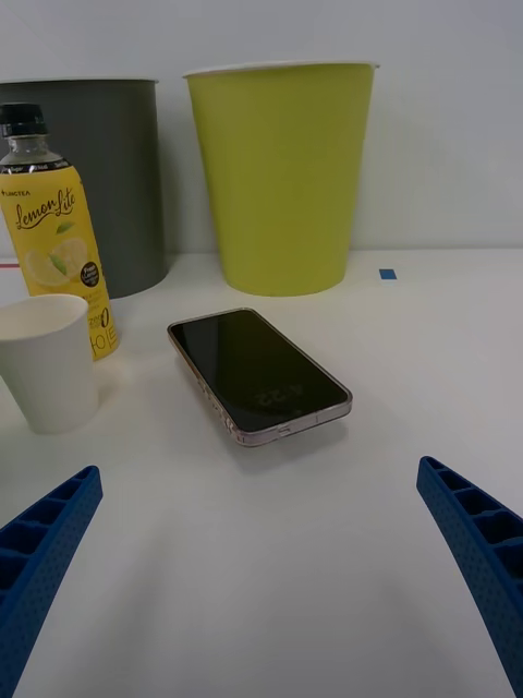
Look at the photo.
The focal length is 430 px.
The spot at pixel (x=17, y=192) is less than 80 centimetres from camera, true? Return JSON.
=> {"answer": true}
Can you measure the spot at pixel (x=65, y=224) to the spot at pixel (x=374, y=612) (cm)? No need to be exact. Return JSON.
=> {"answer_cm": 33}
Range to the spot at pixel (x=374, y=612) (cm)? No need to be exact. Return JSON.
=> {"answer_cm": 19}
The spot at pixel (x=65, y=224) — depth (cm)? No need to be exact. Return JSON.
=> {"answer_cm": 33}
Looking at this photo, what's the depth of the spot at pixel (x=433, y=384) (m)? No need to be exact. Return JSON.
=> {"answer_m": 0.33}
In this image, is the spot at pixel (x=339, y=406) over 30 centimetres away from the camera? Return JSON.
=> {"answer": false}
